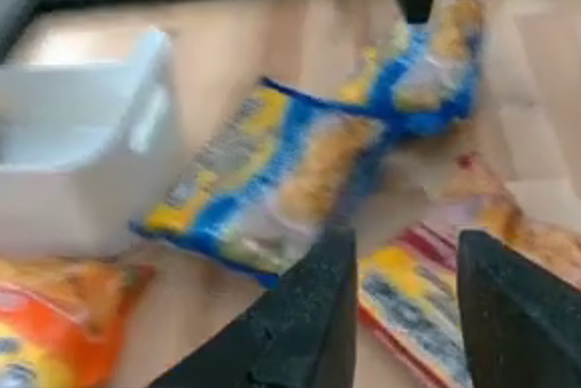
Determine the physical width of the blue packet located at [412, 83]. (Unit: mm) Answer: Approximately 89 mm
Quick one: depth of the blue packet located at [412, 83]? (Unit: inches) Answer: Approximately 16.8 in
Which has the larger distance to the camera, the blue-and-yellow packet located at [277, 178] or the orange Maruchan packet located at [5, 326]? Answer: The blue-and-yellow packet
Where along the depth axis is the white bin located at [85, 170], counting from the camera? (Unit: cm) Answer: Approximately 33.8 cm
